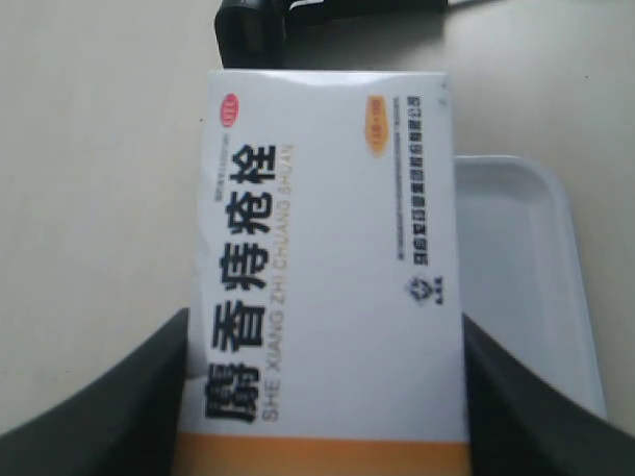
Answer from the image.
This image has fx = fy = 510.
Prompt: how much further is the spot at (77, 123) than the spot at (515, 468) from the cam
[inches]
Response: 11.7

Prompt: Report the depth value at the spot at (488, 218). [inches]
Response: 11.0

Prompt: Looking at this photo, what's the depth of the spot at (551, 242) in inches?
Response: 10.5

